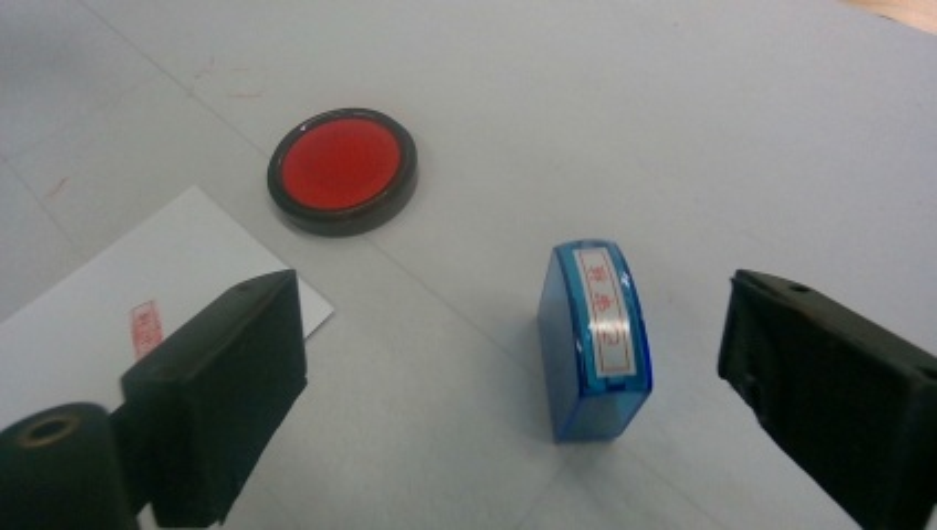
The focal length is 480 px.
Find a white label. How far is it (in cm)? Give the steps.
Position in the image: (611, 323)
Edges: (594, 249), (618, 375)
Size in pixels = sqrt((618 - 594)^2 + (375 - 249)^2) = 128 px
Real size: about 3.6 cm
Distance from the camera = focal length * real size / size in pixels = 480 * 3.6 / 128 = 13.5 cm
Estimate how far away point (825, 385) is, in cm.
7.2
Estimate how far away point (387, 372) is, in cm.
18.3
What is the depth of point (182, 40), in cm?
29.6
